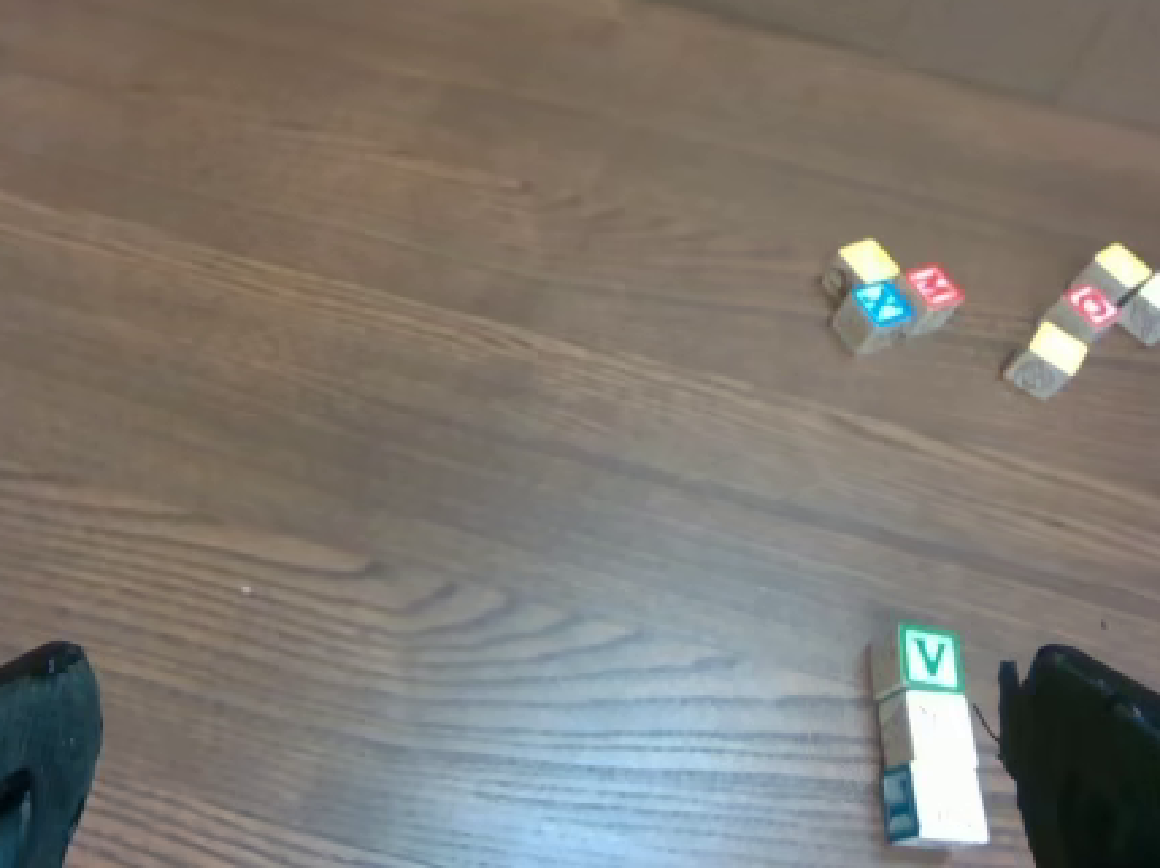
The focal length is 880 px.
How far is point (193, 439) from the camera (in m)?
0.45
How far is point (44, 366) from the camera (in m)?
0.46
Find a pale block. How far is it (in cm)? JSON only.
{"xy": [931, 790], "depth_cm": 37.3}
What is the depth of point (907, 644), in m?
0.41
